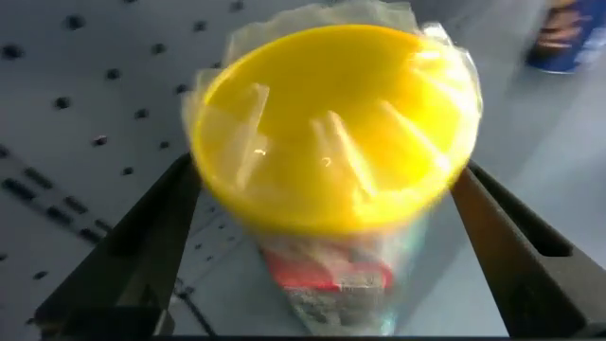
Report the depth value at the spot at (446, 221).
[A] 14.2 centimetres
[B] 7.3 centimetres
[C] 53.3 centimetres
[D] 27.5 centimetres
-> [D]
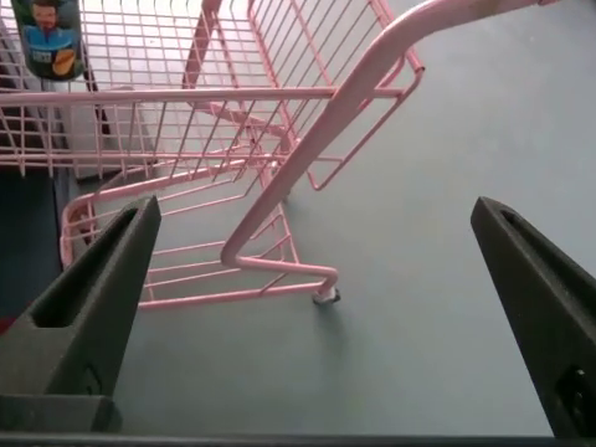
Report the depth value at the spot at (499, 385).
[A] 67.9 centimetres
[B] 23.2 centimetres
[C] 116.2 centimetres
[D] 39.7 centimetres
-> [C]
